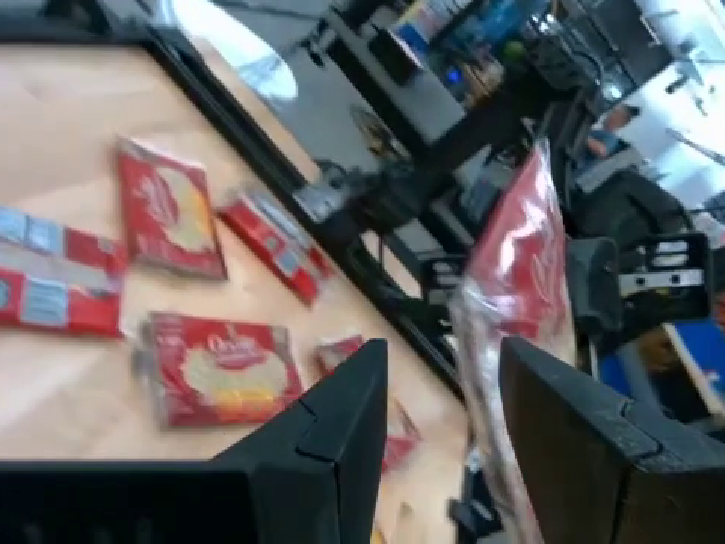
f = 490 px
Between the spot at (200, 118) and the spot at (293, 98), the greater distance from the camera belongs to the spot at (293, 98).
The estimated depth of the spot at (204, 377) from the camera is 44.2cm.
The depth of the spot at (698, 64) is 434.6cm.
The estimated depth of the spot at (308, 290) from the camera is 63.4cm.
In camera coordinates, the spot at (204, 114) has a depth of 70.0cm.
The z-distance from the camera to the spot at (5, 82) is 48.2cm.
